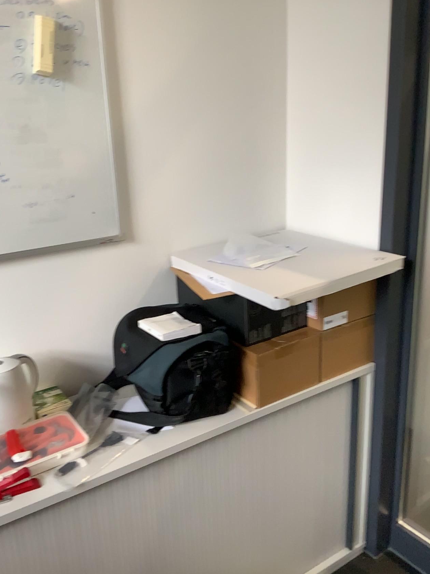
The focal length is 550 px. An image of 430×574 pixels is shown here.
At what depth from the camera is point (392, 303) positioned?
1.76 meters

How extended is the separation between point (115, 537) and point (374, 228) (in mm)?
1170

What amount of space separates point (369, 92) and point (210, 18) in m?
0.55

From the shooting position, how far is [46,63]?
1.43m

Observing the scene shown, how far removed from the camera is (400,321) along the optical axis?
5.87ft

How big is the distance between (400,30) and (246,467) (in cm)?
133

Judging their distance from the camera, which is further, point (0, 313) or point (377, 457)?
point (377, 457)

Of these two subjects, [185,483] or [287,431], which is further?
[287,431]

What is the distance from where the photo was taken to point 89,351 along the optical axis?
68.3 inches

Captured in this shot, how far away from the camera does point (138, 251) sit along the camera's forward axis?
1.75m

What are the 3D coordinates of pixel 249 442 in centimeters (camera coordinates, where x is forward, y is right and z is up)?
(163, 10, -46)

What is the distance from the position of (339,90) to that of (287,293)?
0.74 metres

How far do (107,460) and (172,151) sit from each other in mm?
948

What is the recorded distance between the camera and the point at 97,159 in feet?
5.18

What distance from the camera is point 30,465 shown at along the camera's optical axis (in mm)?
1292

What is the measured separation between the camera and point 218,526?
1.64 metres

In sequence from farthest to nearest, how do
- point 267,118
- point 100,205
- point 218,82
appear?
point 267,118 → point 218,82 → point 100,205

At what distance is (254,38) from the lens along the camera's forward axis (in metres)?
1.81

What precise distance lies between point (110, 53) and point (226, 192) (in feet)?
1.95

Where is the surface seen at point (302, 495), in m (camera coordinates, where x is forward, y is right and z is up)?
(1.84, 0.29, -0.70)

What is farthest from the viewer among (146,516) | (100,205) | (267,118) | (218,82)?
(267,118)

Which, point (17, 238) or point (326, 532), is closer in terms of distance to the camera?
point (17, 238)

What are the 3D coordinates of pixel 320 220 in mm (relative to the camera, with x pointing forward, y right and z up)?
(1925, 374, 233)
